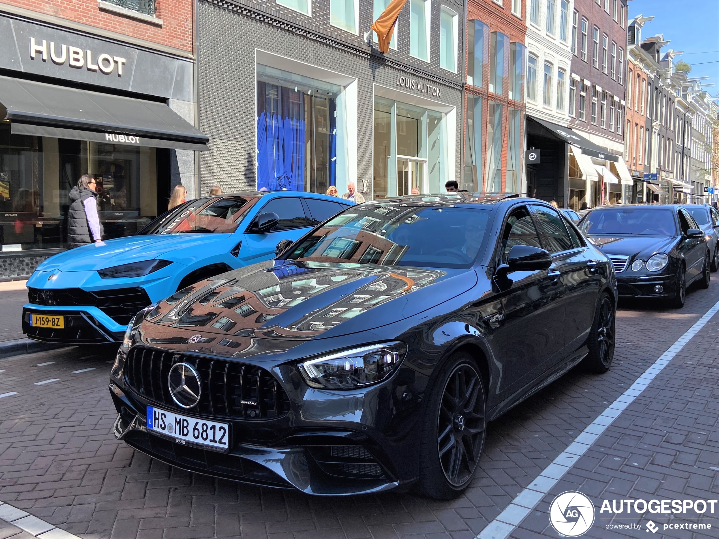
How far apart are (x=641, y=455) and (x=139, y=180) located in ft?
39.2

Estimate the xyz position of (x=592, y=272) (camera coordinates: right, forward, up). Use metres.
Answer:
(1.99, 5.54, -0.03)

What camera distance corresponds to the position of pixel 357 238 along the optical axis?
14.7 feet

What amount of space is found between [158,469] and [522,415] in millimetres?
2531

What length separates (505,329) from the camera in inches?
151

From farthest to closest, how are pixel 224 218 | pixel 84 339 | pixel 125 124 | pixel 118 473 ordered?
pixel 125 124 → pixel 224 218 → pixel 84 339 → pixel 118 473

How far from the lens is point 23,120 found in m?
10.2

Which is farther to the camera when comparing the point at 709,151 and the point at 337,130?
the point at 709,151

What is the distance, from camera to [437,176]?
2377 cm

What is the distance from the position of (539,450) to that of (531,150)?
86.1 feet

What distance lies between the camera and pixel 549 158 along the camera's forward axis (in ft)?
111

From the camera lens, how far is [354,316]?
10.00ft

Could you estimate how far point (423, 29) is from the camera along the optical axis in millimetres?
21812

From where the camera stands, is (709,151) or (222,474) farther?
(709,151)

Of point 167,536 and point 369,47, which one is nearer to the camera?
point 167,536

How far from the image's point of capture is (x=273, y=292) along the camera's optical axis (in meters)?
3.56

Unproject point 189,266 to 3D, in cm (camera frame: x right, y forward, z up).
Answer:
(-166, 633, 3)

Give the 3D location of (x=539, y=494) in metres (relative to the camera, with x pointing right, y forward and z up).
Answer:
(0.94, 3.37, -1.17)

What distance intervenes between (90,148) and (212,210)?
21.4ft

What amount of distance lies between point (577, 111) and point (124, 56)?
97.1 feet

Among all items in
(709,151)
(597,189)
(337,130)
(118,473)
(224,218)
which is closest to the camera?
(118,473)

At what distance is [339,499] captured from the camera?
3262 mm

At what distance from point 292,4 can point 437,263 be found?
547 inches
